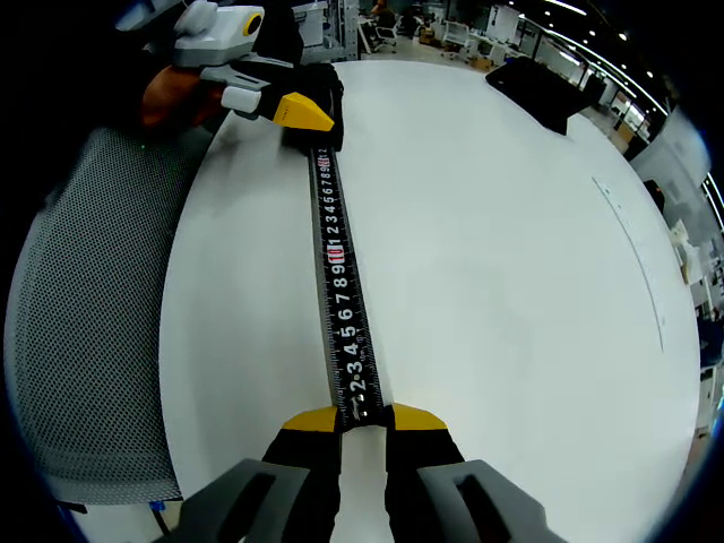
Operator: I want the one farther from the camera, the case at (x=325, y=88) or the blade at (x=341, y=294).
Robot: case
Operator: Give the depth of point (x=234, y=194) relative to the camera. Report lengths in metres. Leave out the unit.
Robot: 0.184
Operator: how far is it the blade at (x=341, y=294) to the case at (x=325, y=88)
Report lengths in metres. Leave out the unit.
Robot: 0.184
Operator: Range to point (x=429, y=293), in metres? Leave out the unit.
Robot: 0.150
Operator: From the camera, how far is point (x=431, y=365), in metres? Leave out the unit.
Robot: 0.134
Operator: Range to point (x=416, y=264), in metres? Leave out the unit.
Robot: 0.158
Operator: distance camera point (x=257, y=286)
Report lengths in metres. Leave out the unit.
Robot: 0.151
